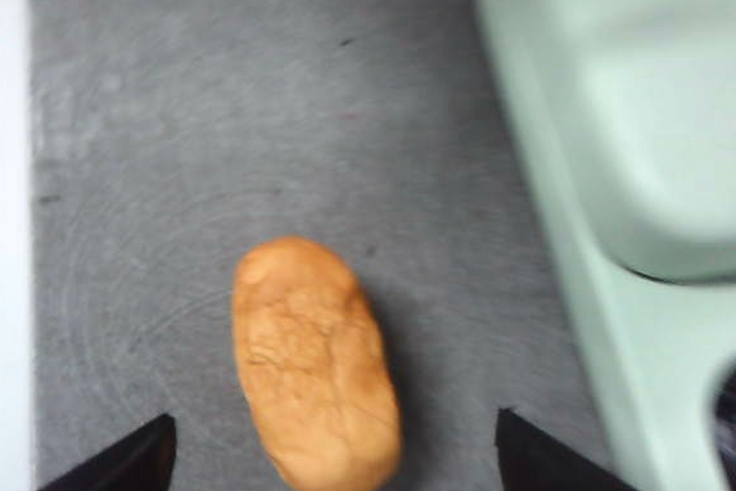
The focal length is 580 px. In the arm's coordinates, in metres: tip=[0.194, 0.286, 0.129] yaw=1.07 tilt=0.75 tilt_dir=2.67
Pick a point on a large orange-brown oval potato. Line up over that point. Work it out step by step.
Large orange-brown oval potato: pixel (308, 352)
Going straight down, the gripper lands at: (339, 459)
Gap right in the image ~ -0.010 m
Gap up in the image ~ 0.033 m
Image right, in the arm's axes = (cos(yaw), sin(yaw)) = (cos(1.07), sin(1.07)) = (0.480, 0.877)
Image up, in the arm's axes = (-sin(yaw), cos(yaw)) = (-0.877, 0.480)
Move = gap right * image right + gap up * image up = -0.010 * (0.480, 0.877) + 0.033 * (-0.877, 0.480) = (-0.034, 0.007) m
New position = tip + move = (0.194, 0.286) + (-0.034, 0.007) = (0.160, 0.293) m
Distance to move = sqrt((-0.034)**2 + 0.007**2) = 0.035 m
Lined up already (within 0.02 m)? 0.035 >= 0.02, so no
